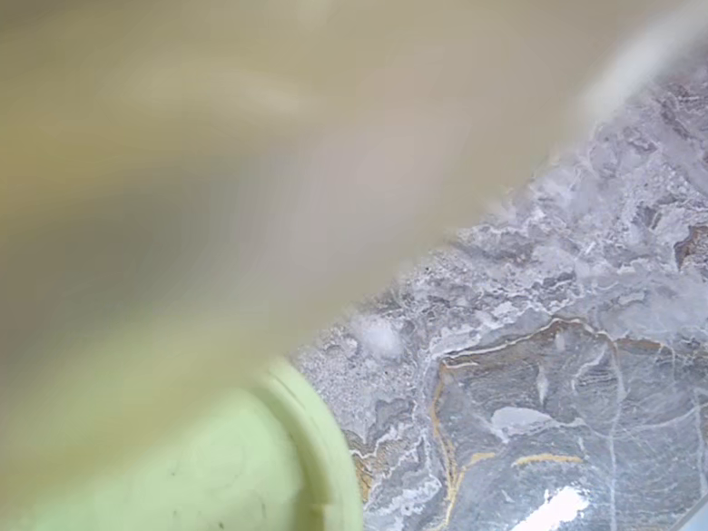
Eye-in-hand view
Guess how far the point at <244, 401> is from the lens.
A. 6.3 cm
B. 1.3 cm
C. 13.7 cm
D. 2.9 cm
C.
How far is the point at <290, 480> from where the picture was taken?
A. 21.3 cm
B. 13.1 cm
B.
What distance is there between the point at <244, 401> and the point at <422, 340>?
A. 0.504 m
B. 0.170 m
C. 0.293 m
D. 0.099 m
B.
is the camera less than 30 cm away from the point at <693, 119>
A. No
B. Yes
A.
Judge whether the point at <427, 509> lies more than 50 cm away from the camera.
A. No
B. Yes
A.
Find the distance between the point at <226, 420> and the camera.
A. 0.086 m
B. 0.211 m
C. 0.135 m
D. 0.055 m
C.
